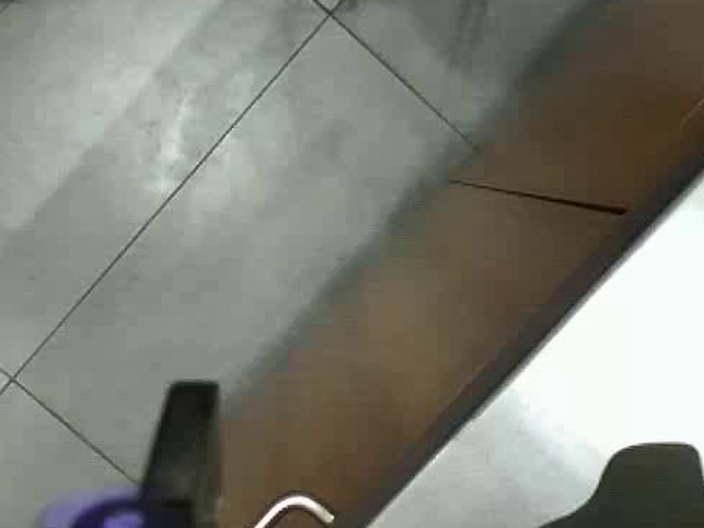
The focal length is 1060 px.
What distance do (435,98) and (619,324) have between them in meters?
0.93

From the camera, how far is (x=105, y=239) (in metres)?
1.28

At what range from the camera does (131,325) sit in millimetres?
1295

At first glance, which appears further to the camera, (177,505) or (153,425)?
(153,425)

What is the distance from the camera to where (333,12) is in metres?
1.27

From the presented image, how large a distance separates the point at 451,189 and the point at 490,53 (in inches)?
6.66

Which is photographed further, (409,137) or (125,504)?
(409,137)

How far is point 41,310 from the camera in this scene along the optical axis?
1283 mm

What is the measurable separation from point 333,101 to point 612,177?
0.73 metres

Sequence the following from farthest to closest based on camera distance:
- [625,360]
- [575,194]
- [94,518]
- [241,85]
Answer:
[241,85], [575,194], [625,360], [94,518]

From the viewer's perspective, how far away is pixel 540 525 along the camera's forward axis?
0.41m

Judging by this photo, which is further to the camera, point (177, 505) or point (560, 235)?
point (560, 235)

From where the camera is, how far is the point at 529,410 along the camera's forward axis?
0.41 meters

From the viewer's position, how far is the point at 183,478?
0.410 ft

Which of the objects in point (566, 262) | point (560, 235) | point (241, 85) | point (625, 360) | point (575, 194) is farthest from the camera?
point (241, 85)

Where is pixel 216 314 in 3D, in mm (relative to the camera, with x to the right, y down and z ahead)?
(-169, 63, 1304)

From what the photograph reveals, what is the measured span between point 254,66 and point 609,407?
944 mm

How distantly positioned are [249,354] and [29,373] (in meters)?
0.27

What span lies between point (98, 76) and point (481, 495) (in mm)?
978

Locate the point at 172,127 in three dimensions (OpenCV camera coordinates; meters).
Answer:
(-0.218, -0.164, 1.277)

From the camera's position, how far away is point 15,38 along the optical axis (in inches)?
49.38

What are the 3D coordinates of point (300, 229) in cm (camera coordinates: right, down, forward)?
(-6.5, -4.2, 130.2)

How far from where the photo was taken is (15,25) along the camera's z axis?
1.25 meters
